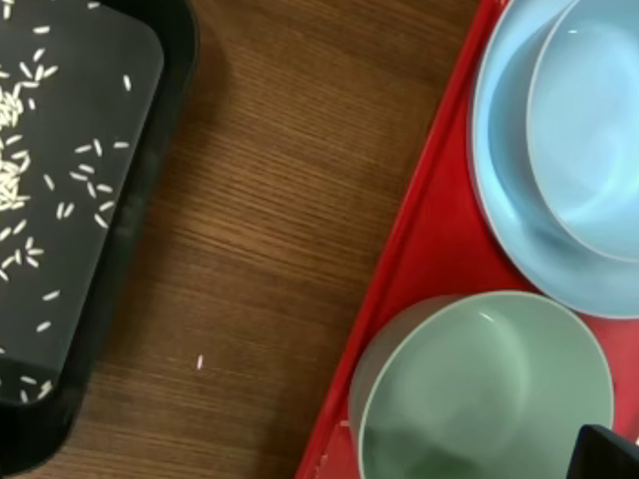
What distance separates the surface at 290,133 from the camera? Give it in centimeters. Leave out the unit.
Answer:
25.6
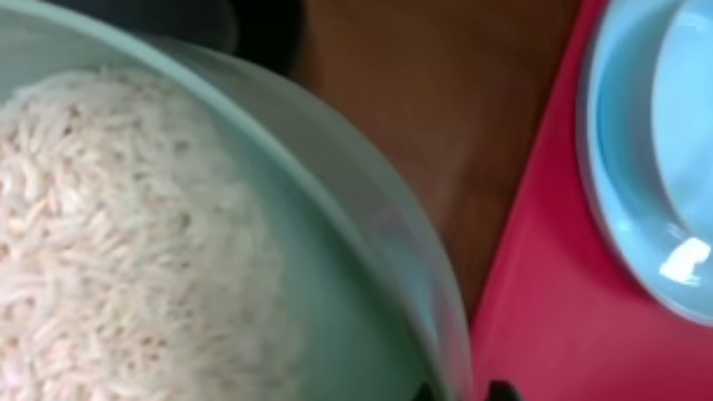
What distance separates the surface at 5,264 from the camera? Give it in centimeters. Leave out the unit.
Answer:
11.8
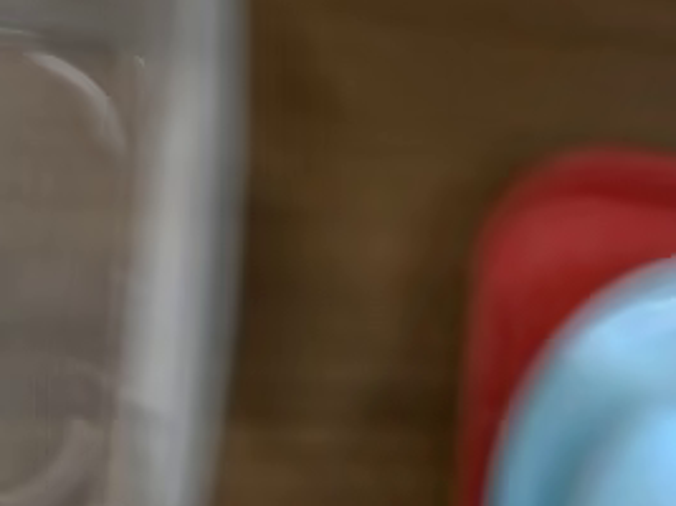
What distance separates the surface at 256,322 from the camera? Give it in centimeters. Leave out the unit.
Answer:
26.8
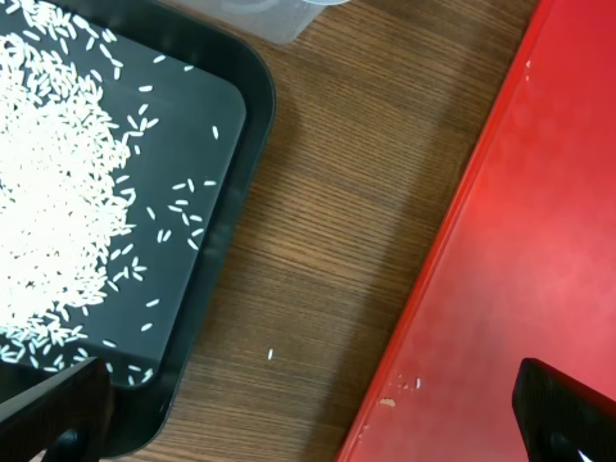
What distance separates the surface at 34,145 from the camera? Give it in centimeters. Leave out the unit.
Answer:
18.7
